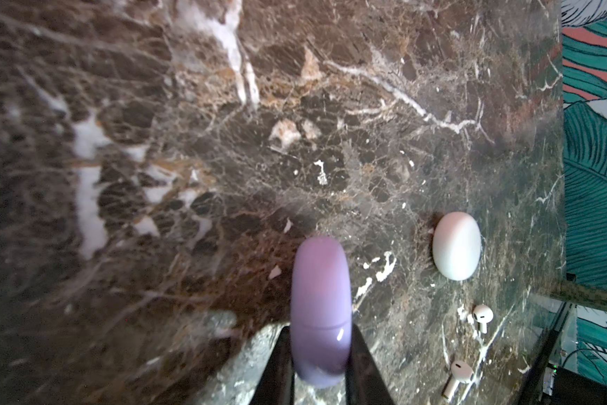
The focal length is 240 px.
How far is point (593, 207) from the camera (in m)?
0.502
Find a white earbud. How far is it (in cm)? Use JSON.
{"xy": [462, 371], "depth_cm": 20.5}
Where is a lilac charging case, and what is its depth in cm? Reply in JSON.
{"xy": [322, 286], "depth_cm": 8.5}
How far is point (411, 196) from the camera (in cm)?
16.8
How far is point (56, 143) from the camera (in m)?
0.067
